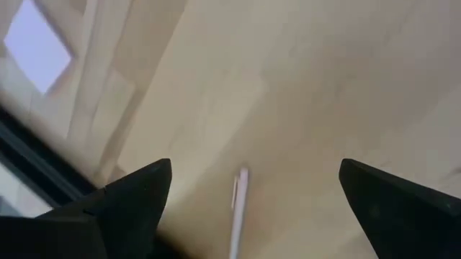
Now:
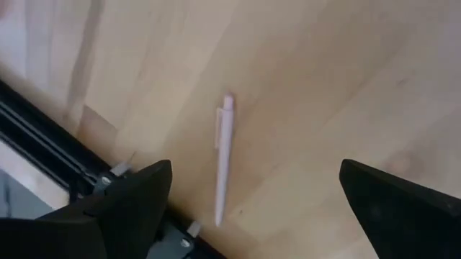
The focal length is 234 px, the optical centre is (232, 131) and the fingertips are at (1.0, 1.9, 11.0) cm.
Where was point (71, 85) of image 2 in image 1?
[106, 149]
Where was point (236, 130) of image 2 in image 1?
[249, 196]
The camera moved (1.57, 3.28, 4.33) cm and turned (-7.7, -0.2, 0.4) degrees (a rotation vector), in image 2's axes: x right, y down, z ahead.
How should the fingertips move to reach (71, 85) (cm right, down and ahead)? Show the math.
In image 1: (106, 149)
Lens distortion: small
Without the rotation = (106, 149) rotated by (7.7, 0.2, -0.4) degrees = (107, 118)
Parallax in x = 107 - 71 = 36 px
Pixels from centre = 107 - 232 = -125 px
Depth = (focal length * move right - pixels from centre * move ahead) / parallax = (234 * 1.57 - (-125) * 4.33) / 36 = (367.38 - (-541.25)) / 36 = 908.63 / 36 = 25.2 cm
Right of the camera ≈ -17.6 cm
Down from the camera ≈ -5.0 cm
From the fingertips = (right, down, depth) - fingertips = (-17.6, -5.0, 25.2) - (1.0, 1.9, 11.0) = (-18.6, -6.9, 14.2) cm
Between the fingers? no
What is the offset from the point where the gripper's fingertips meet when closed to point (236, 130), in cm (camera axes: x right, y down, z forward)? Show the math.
In image 1: (249, 196)
Lens distortion: small
Without the rotation = (249, 196) rotated by (7.7, 0.2, -0.4) degrees = (250, 163)
Parallax in y = 163 - 130 = 33 px
Pixels from centre = 163 - 131 = 32 px
Depth = (focal length * move down - pixels from centre * move ahead) / parallax = (234 * 3.28 - 32 * 4.33) / 33 = (767.52 - 138.56) / 33 = 628.96 / 33 = 19.1 cm
Right of the camera = (x - centre x) * depth / focal length = (236 - 232) * 19.1 / 234 = 0.3 cm
Down from the camera = (y - centre y) * depth / focal length = (130 - 131) * 19.1 / 234 = -0.1 cm
From the fingertips = (right, down, depth) - fingertips = (0.3, -0.1, 19.1) - (1.0, 1.9, 11.0) = (-0.7, -2.0, 8.1) cm
Between the fingers? no
